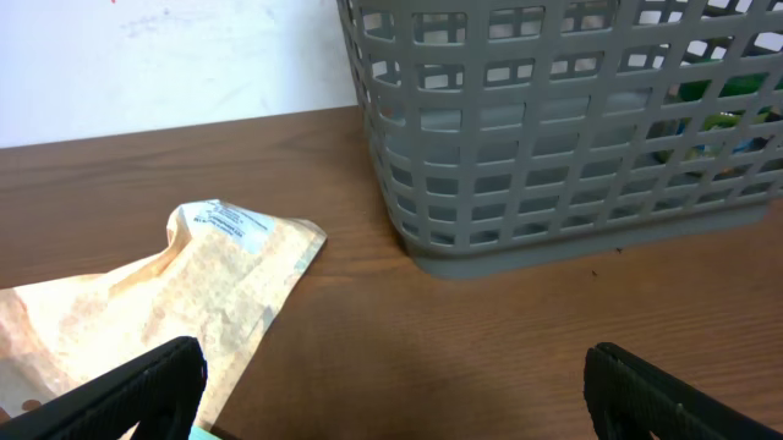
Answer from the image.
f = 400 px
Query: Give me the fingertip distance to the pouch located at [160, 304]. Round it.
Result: Roughly 9 inches.
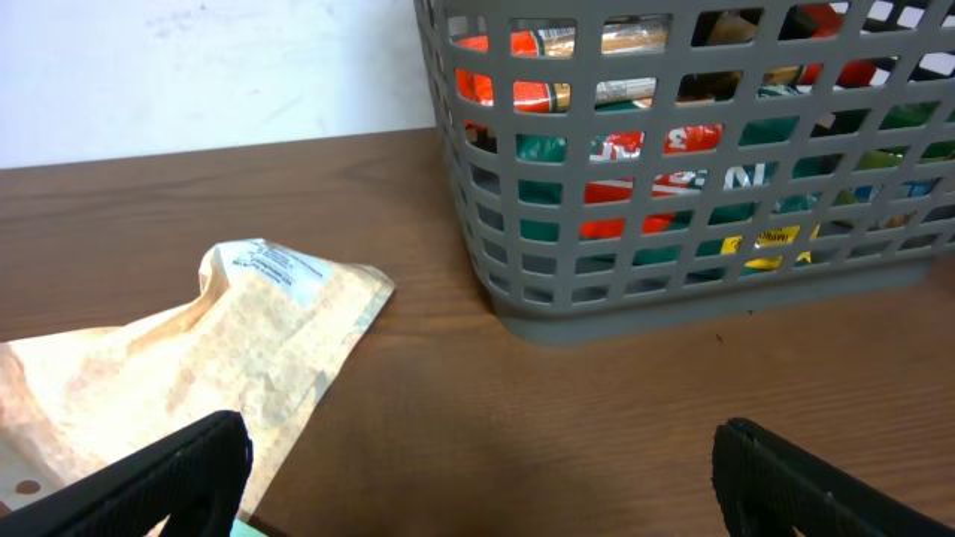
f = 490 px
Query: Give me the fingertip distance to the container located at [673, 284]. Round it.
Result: Roughly 9 inches.
